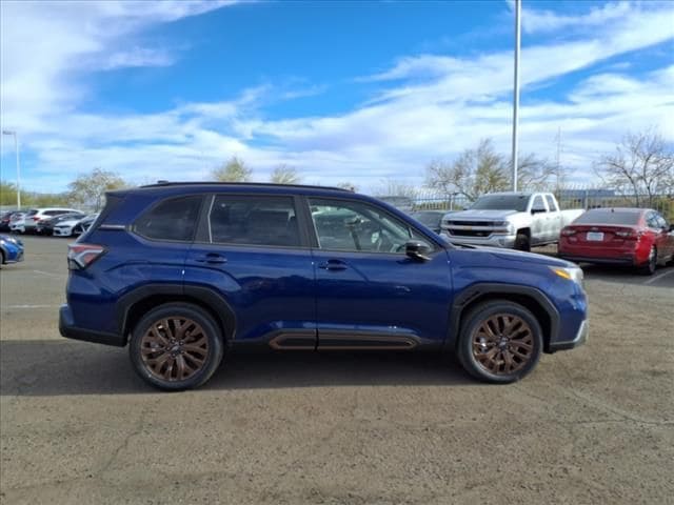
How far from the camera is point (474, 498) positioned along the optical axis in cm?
298

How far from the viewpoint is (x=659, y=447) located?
3.54 m

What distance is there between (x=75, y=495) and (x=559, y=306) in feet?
13.1

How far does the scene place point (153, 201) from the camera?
185 inches

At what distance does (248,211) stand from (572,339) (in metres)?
3.15

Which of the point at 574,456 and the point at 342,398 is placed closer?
the point at 574,456

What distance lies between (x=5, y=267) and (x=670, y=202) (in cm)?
2267

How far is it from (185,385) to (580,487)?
10.4ft

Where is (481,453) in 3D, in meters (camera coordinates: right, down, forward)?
(0.96, 1.34, 3.48)

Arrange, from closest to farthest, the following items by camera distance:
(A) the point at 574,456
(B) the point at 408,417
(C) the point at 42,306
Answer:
(A) the point at 574,456 < (B) the point at 408,417 < (C) the point at 42,306

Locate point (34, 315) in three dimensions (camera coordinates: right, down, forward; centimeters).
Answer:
(-455, 94, 787)

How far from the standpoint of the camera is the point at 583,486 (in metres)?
3.08

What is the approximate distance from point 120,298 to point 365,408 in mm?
2288

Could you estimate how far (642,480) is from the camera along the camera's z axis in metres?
3.14

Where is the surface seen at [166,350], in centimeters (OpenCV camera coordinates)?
(-149, 86, 458)

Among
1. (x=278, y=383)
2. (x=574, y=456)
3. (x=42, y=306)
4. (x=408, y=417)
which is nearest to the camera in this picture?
(x=574, y=456)

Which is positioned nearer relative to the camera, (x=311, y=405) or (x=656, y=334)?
(x=311, y=405)

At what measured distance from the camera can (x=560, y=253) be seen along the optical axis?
39.9ft

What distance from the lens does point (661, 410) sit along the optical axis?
13.6 feet

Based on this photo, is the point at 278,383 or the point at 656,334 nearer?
the point at 278,383

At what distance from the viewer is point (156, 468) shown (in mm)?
3357

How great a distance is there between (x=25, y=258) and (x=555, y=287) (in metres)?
18.1

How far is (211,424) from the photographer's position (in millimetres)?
3986
